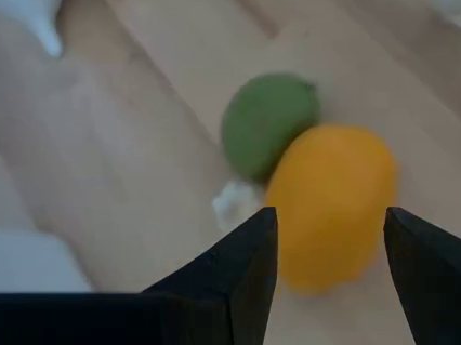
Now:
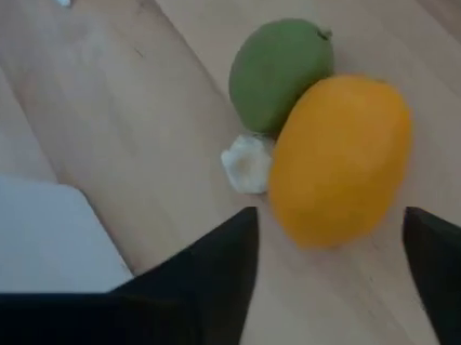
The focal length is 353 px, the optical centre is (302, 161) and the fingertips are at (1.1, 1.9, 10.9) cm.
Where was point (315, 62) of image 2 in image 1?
[302, 113]
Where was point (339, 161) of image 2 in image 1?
[329, 205]
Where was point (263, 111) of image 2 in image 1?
[254, 160]
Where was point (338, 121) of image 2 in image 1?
[327, 168]
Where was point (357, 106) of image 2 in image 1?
[344, 154]
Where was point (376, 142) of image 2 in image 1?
[363, 186]
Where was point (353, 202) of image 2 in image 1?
[343, 243]
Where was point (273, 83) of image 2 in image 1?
[263, 133]
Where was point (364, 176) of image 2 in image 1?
[353, 216]
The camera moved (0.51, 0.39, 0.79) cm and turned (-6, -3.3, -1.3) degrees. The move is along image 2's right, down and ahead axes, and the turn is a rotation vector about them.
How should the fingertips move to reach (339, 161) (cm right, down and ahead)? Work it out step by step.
In image 1: (329, 205)
Lens distortion: small
Without the rotation = (329, 205) rotated by (6, 3.3, 1.3) degrees = (349, 169)
Shift in x = 349 - 339 = 10 px
Pixels from centre = 349 - 302 = 47 px
Depth = (focal length * move right - pixels from centre * move ahead) / shift = (353 * 0.51 - 47 * 0.79) / 10 = (180.03 - 37.13) / 10 = 142.9 / 10 = 14.3 cm
Right of the camera = (x - centre x) * depth / focal length = (339 - 302) * 14.3 / 353 = 1.5 cm
Down from the camera = (y - centre y) * depth / focal length = (161 - 161) * 14.3 / 353 = 0.0 cm
From the fingertips = (right, down, depth) - fingertips = (1.5, 0.0, 14.3) - (1.1, 1.9, 10.9) = (0.4, -1.9, 3.4) cm
If I closed now, would that point be between the fingertips? no
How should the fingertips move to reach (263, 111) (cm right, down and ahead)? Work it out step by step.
In image 1: (254, 160)
Lens distortion: small
Without the rotation = (254, 160) rotated by (6, 3.3, 1.3) degrees = (275, 122)
Shift in x = 275 - 263 = 12 px
Pixels from centre = 275 - 302 = -27 px
Depth = (focal length * move right - pixels from centre * move ahead) / shift = (353 * 0.51 - (-27) * 0.79) / 12 = (180.03 - (-21.33)) / 12 = 201.36 / 12 = 16.8 cm
Right of the camera = (x - centre x) * depth / focal length = (263 - 302) * 16.8 / 353 = -1.9 cm
Down from the camera = (y - centre y) * depth / focal length = (111 - 161) * 16.8 / 353 = -2.4 cm
From the fingertips = (right, down, depth) - fingertips = (-1.9, -2.4, 16.8) - (1.1, 1.9, 10.9) = (-3.0, -4.3, 5.9) cm
If I closed now, would that point be between the fingertips? no
